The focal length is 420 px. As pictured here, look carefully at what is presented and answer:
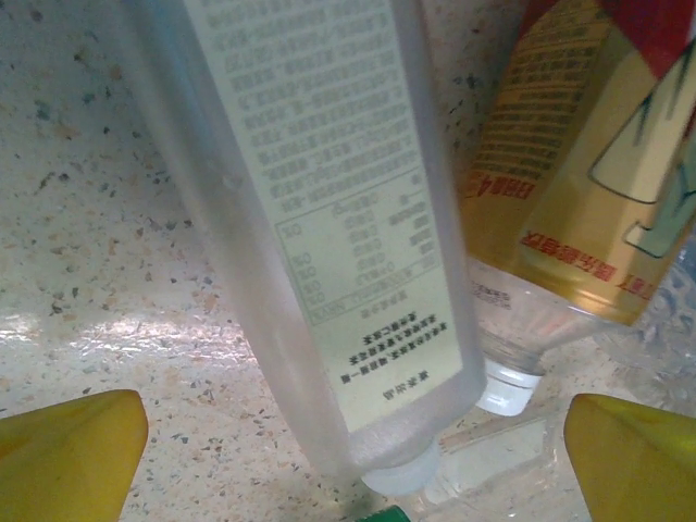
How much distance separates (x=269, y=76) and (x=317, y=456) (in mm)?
83

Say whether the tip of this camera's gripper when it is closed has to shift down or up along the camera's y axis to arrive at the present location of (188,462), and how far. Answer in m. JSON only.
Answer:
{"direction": "down", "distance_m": 0.036}

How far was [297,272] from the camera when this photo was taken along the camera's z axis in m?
0.08

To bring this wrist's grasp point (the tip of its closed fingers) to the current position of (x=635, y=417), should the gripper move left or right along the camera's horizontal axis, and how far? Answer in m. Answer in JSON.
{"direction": "right", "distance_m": 0.051}

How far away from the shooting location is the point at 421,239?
87mm

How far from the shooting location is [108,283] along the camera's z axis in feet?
0.39

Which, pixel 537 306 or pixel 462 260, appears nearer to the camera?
pixel 462 260

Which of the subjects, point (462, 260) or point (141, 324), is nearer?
point (462, 260)

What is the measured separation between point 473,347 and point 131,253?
96 millimetres

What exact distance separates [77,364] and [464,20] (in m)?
0.16

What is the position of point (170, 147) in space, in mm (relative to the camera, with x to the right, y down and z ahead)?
(-30, -19, 72)

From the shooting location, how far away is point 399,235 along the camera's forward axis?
8.4cm

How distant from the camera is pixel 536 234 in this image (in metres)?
0.11

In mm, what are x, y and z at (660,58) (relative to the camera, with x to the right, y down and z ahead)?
(74, -48, 100)

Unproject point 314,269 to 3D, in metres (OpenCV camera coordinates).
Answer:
(-0.006, 0.002, 0.079)

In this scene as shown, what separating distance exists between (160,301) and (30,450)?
0.210 ft

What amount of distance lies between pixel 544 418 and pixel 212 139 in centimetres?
23.0

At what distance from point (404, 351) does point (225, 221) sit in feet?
0.16

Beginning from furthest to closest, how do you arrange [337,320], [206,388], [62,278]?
[206,388] > [62,278] > [337,320]

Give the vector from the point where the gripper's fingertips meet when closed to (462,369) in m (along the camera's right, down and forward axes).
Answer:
(0.027, -0.008, 0.010)

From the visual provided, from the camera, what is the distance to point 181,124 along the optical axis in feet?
0.22

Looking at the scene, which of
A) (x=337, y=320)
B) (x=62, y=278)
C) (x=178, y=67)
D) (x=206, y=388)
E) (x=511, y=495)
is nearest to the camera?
(x=178, y=67)

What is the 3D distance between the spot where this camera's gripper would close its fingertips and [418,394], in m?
0.02

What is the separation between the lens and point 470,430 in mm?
204

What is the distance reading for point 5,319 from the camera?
0.364 feet

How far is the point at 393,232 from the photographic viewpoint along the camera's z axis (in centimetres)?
8.3

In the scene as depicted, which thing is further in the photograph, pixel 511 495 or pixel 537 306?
pixel 511 495
